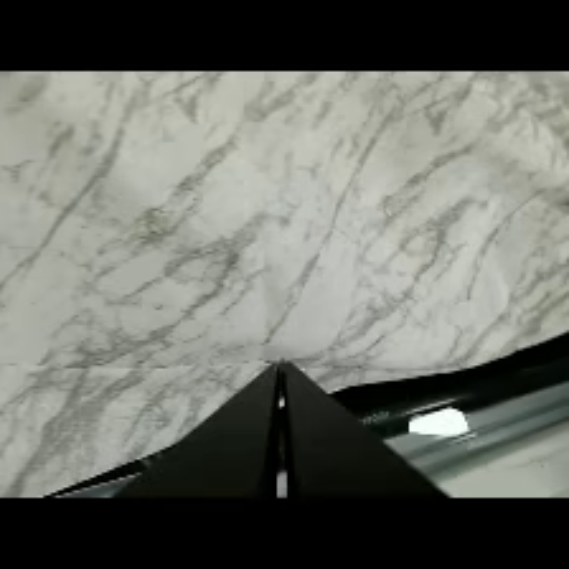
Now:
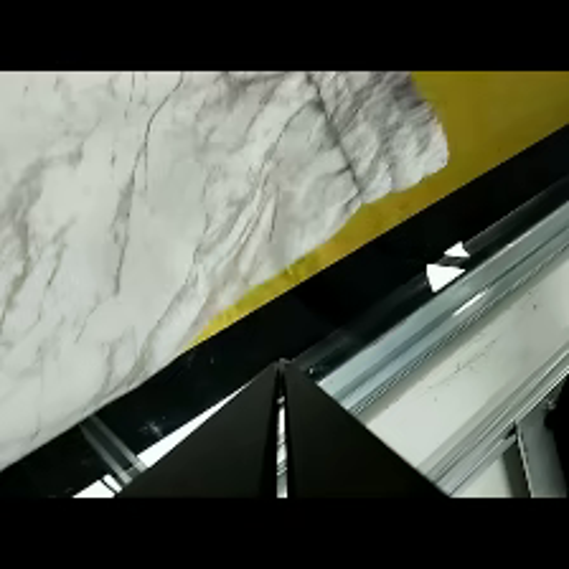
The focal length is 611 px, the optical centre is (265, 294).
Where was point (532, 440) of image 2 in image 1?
out of view
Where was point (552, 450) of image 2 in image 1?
out of view
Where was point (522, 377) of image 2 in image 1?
out of view
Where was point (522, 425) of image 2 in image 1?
out of view
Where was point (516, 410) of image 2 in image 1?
out of view
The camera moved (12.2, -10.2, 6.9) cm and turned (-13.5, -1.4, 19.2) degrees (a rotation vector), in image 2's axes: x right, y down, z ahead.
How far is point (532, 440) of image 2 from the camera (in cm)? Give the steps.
Match in image 1: out of view, so can't triangulate
Depth: about 52.4 cm
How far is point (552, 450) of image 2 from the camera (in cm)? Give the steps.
Match in image 1: out of view, so can't triangulate
Depth: about 54.4 cm
